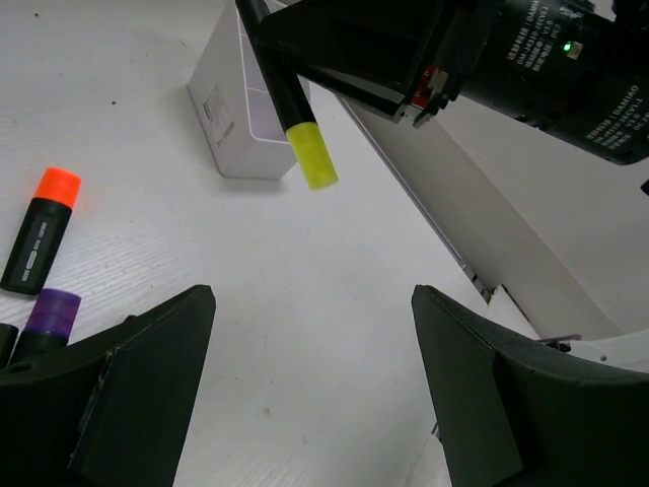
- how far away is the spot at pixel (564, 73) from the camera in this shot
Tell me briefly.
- Around 18.0 cm.
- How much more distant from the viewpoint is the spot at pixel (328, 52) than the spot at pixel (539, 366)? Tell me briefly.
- Close to 11.7 cm.
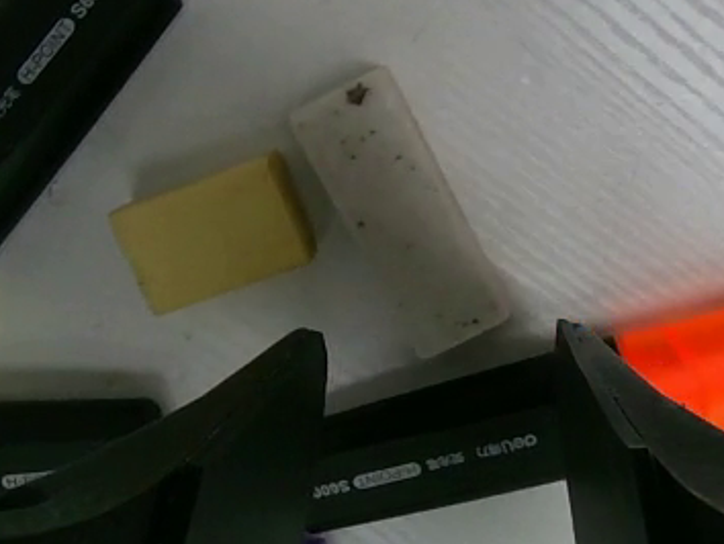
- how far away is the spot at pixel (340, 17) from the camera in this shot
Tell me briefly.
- Around 15.4 cm.
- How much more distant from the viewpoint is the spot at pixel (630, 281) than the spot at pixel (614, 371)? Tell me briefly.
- Close to 5.0 cm.
